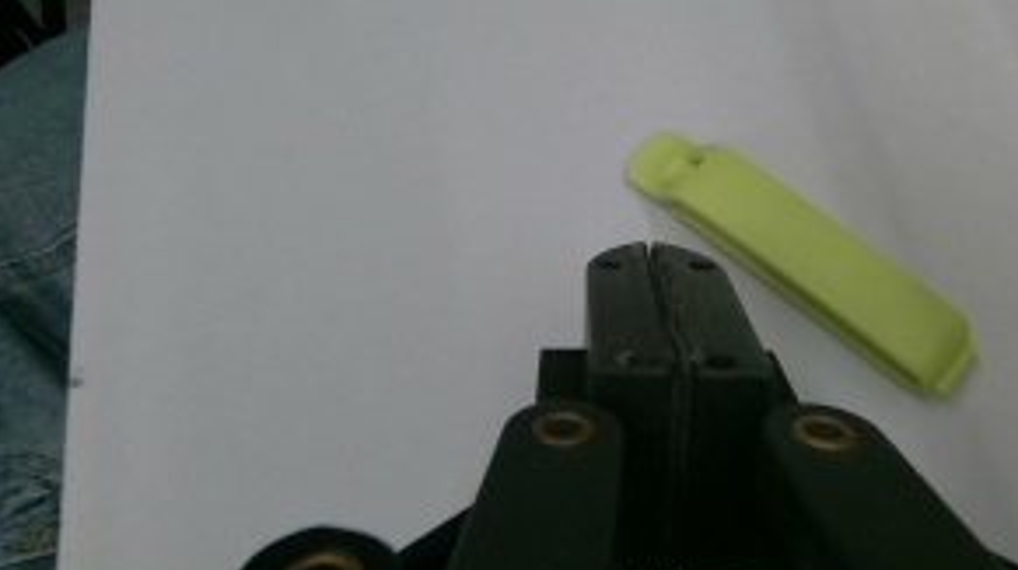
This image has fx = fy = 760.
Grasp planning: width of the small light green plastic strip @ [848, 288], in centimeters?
about 1.5 cm
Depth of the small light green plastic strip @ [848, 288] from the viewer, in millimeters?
about 125 mm
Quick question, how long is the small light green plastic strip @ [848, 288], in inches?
about 2.6 in
